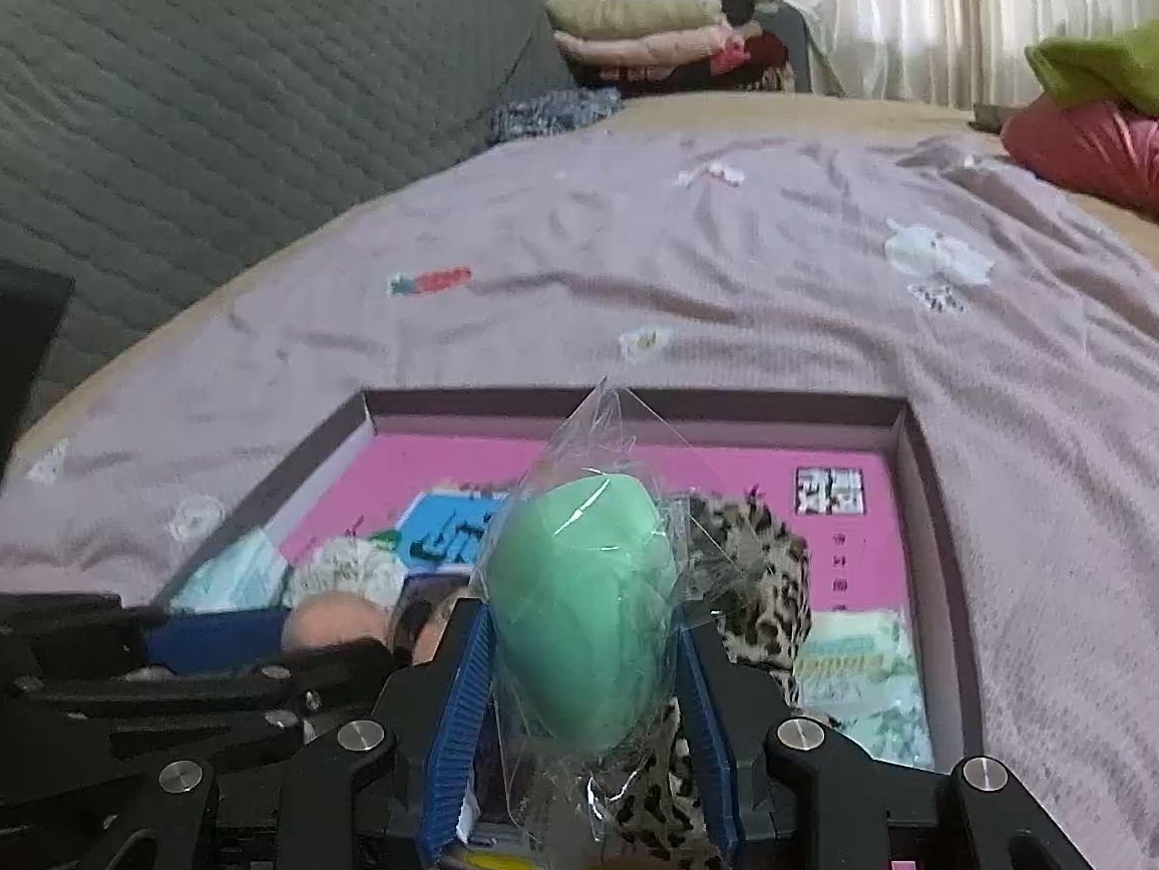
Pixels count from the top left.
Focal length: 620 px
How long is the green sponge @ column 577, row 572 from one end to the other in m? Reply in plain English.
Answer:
Lengthwise, the green sponge @ column 577, row 572 comes in at around 0.055 m.
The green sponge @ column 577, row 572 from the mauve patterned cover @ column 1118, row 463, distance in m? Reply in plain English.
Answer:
Going straight from the green sponge @ column 577, row 572 to the mauve patterned cover @ column 1118, row 463 covers 0.286 m.
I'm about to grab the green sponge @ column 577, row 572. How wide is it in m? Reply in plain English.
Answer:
The width across the green sponge @ column 577, row 572 works out to 0.034 m.
